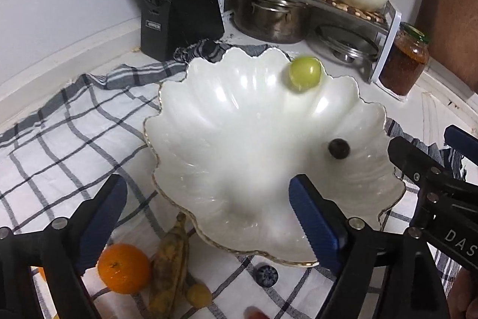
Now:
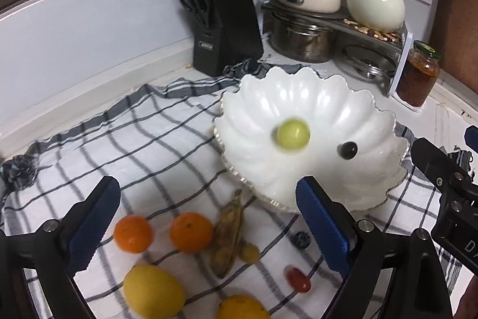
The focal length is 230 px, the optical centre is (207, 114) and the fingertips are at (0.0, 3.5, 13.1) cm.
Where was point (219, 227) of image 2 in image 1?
[156, 264]
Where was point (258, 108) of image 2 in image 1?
[211, 99]
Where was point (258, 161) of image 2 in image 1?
[209, 169]
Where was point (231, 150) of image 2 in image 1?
[170, 157]
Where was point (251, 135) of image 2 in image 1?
[200, 135]
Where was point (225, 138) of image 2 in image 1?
[161, 140]
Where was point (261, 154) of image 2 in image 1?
[213, 159]
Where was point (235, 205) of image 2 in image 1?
[177, 235]
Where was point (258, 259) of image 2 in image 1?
[210, 300]
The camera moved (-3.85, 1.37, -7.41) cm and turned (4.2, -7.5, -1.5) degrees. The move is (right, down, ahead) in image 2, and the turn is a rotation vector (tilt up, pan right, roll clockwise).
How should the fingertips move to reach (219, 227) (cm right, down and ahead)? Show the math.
Same point in image 1: (156, 264)
Lens distortion: too large to triangulate
Depth by eye ≈ 23.0 cm
Right of the camera ≈ 1.2 cm
Down from the camera ≈ 12.3 cm
From the fingertips = (right, down, depth) − fingertips = (1.2, 12.3, 23.0) − (0.0, 3.5, 13.1) = (1.2, 8.8, 9.9) cm
Between the fingers? no
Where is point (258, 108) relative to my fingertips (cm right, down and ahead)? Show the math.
Same point in image 1: (211, 99)
Lens distortion: too large to triangulate
Depth by eye ≈ 37.5 cm
Right of the camera = (x − centre x) × depth ÷ focal length = (258 − 207) × 37.5 ÷ 230 = 8.3 cm
Down from the camera = (y − centre y) × depth ÷ focal length = (108 − 114) × 37.5 ÷ 230 = -1.0 cm
From the fingertips = (right, down, depth) − fingertips = (8.3, -1.0, 37.5) − (0.0, 3.5, 13.1) = (8.3, -4.5, 24.4) cm
Between the fingers? no
